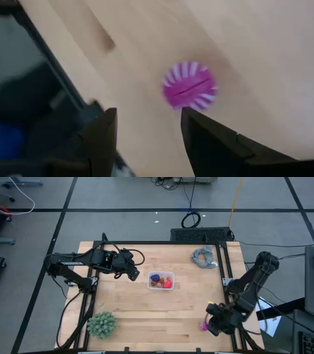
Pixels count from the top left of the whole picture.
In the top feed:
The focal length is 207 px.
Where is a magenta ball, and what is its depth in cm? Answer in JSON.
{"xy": [189, 87], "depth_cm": 20.1}
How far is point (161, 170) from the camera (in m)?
0.273
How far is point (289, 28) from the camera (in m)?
0.193
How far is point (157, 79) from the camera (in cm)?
25.4
